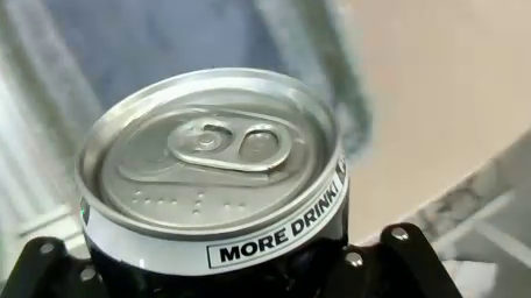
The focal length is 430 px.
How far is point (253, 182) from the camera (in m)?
0.097
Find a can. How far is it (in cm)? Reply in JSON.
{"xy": [212, 174], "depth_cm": 10.0}
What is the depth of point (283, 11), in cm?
35.1
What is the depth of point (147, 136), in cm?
11.4
